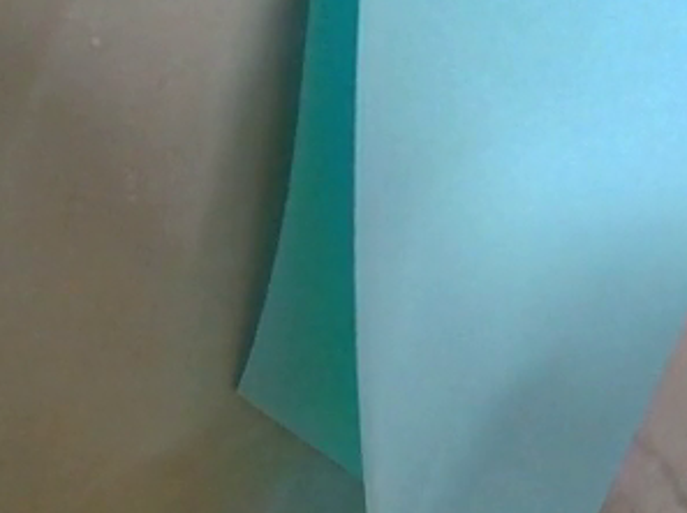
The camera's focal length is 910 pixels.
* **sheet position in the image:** column 616, row 137
